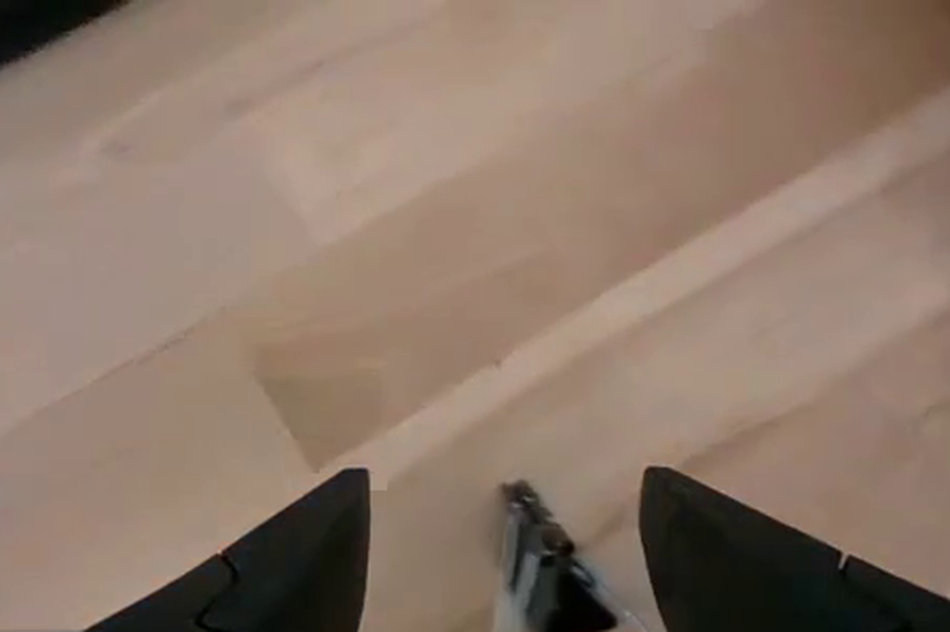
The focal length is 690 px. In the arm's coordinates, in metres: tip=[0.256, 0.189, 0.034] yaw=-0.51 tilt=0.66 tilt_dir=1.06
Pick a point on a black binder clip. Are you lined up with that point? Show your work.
Black binder clip: at (544, 592)
Where the gripper would land if lowered vertically: (473, 535)
Gap right in the picture ≈ 0.015 m
Gap up in the picture ≈ -0.012 m
Picture right, in the arm's axes = (cos(yaw), sin(yaw)) = (cos(-0.51), sin(-0.51)) = (0.873, -0.488)
Picture up, in the arm's axes = (-sin(yaw), cos(yaw)) = (0.488, 0.873)
Move = gap right × picture right + gap up × picture up = 0.015 × (0.873, -0.488) + (-0.012) × (0.488, 0.873) = (0.007, -0.018) m
Target = tip + move = (0.256, 0.189) + (0.007, -0.018) = (0.263, 0.171) m
Length of the move = √(0.007² + (-0.018)²) = 0.019 m
Lined up (within 0.02 m)? 0.019 < 0.02, so yes
